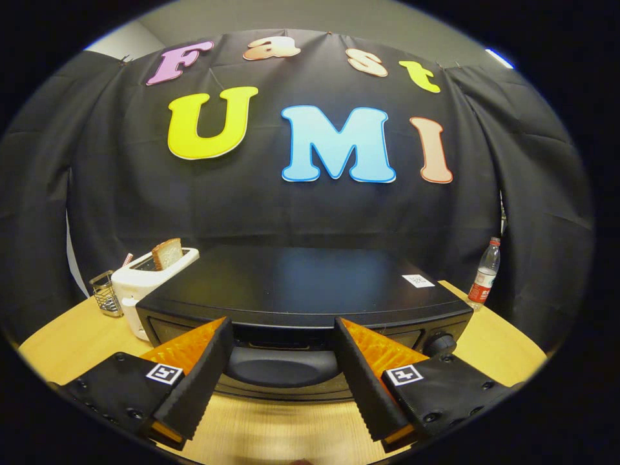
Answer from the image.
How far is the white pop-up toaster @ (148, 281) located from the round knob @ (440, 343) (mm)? 376 mm
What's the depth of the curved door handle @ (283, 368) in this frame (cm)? 10.9 cm
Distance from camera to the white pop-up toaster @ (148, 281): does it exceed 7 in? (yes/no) yes
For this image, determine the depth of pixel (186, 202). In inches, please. 21.8 in
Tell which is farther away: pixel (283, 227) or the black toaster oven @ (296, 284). pixel (283, 227)
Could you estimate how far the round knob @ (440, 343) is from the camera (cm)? 14.5 cm
